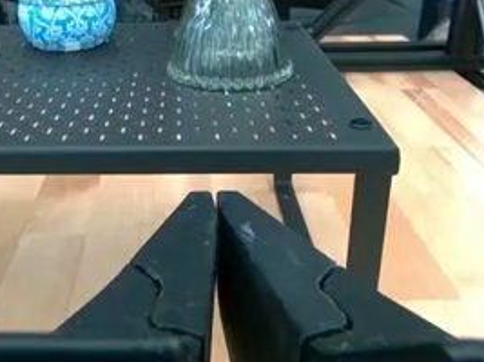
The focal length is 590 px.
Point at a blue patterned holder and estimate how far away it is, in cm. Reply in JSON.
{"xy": [64, 0], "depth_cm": 37.0}
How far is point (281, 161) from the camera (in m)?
0.244
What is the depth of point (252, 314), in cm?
7.7
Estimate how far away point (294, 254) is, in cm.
7.8
